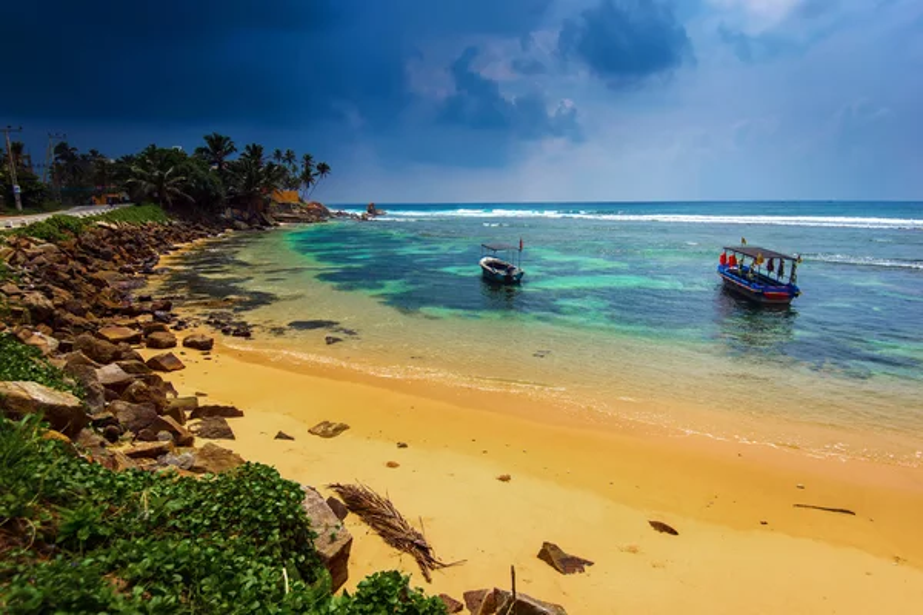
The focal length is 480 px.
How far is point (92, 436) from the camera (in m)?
5.984
